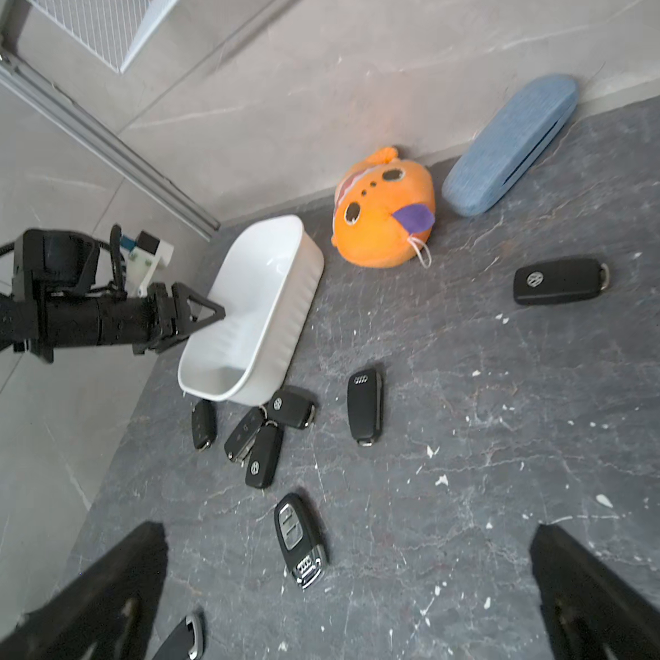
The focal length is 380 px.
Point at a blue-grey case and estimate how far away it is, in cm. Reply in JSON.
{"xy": [528, 122], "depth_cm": 37.0}
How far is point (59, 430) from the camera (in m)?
0.650
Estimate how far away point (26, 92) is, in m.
0.609
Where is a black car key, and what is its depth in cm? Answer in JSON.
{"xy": [297, 530], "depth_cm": 35.4}
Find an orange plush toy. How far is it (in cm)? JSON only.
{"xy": [383, 218], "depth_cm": 36.5}
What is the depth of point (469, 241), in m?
0.397
